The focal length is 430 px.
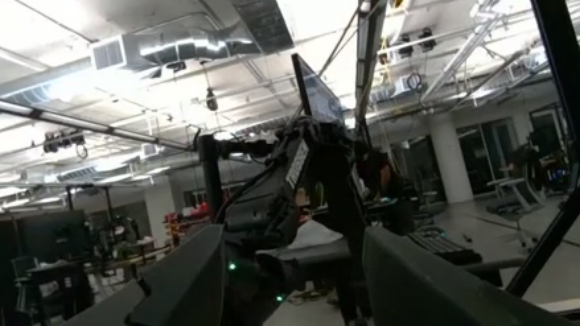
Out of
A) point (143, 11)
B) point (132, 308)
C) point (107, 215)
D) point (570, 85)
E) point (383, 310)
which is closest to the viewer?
point (132, 308)

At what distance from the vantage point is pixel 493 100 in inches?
197.91

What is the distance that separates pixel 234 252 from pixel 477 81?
5265mm

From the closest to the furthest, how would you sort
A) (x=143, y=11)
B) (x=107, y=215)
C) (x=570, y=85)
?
(x=570, y=85) → (x=143, y=11) → (x=107, y=215)

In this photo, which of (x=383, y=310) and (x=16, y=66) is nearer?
(x=383, y=310)

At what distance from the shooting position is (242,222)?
0.407m

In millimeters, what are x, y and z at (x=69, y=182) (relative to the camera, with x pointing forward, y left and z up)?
(4845, 2606, -233)

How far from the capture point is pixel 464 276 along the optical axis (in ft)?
0.255

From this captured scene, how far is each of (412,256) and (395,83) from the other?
515.8 cm

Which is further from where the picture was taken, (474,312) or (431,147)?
(431,147)

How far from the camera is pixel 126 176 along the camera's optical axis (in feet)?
16.264

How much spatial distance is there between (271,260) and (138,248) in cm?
461.0

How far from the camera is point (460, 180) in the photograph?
4748mm

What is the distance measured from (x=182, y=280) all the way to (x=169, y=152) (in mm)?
5254

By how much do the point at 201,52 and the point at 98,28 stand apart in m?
0.875

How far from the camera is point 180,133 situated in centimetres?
515.6

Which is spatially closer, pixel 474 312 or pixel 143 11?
pixel 474 312

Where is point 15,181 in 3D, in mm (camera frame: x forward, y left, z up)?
(4696, 3187, -213)

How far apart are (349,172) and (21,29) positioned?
3.528 m

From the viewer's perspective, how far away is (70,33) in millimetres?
3428

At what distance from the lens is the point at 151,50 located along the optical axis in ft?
11.399

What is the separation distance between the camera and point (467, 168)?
4.786 meters

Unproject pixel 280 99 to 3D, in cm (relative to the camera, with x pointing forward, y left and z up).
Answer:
(533.2, 12.5, 78.4)
